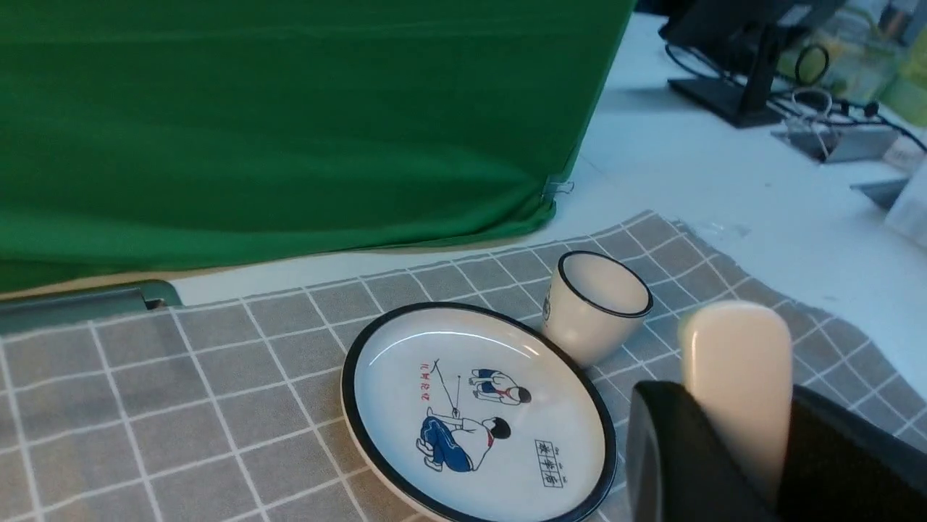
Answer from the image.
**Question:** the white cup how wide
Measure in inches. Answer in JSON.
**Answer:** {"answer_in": 2.8}

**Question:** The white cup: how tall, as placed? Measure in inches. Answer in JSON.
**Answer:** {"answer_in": 3.1}

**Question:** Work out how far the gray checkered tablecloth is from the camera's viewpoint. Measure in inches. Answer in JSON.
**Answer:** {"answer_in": 15.2}

